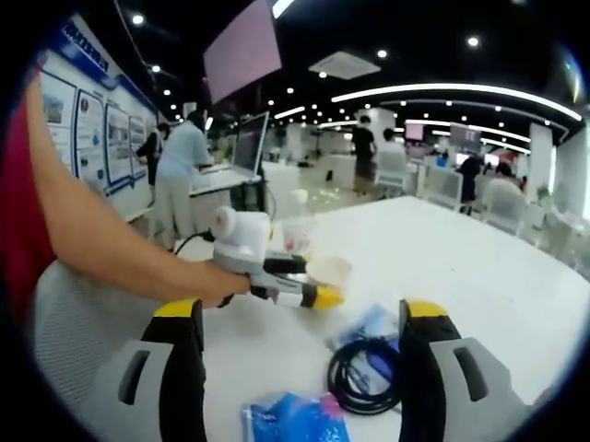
Would you say the pale blue packet at 373,327 or the spot at pixel 432,75 is farther from the camera?
the spot at pixel 432,75

Estimate how far from the lens the spot at pixel 334,183 is. No need to be exact. Spell it out.
fifteen feet

Say the depth of the spot at pixel 233,311. No need to be exact. Spell it out.
one foot

Is the spot at pixel 282,289 in excess of 0.5 feet from the lens? Write 1 for yes and 0 for no.
1

Which is farther out, the spot at pixel 138,195 or the spot at pixel 267,96?
the spot at pixel 267,96

How far is the spot at pixel 438,105 from where the picture was taken? No need to be exact. Spell it out.
twelve feet

